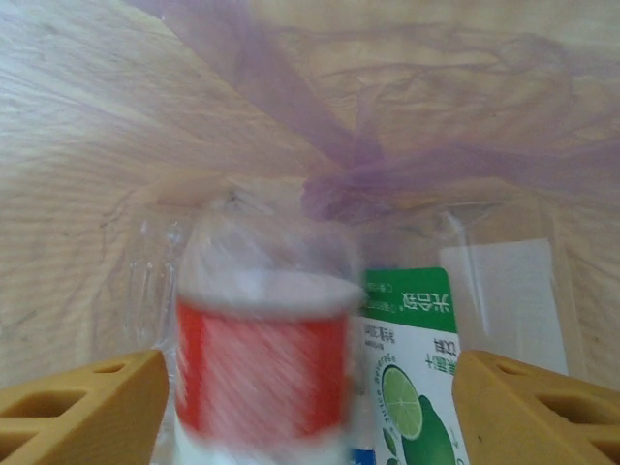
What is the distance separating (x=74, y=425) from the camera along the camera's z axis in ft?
0.199

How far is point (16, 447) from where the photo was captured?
5.9 cm

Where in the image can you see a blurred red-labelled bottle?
(261,374)

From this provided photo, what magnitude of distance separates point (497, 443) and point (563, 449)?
0.021 meters

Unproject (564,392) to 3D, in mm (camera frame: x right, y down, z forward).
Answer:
(48, 31, 71)

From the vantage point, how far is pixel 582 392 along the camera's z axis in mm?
71

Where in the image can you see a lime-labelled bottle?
(412, 388)

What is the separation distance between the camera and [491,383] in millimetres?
77

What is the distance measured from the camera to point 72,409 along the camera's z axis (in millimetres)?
64

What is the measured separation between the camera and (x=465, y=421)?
89 millimetres

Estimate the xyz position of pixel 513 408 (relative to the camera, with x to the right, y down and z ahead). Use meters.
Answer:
(0.037, 0.032, 0.068)

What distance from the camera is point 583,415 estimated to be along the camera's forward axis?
0.071 meters

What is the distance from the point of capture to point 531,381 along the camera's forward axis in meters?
0.074
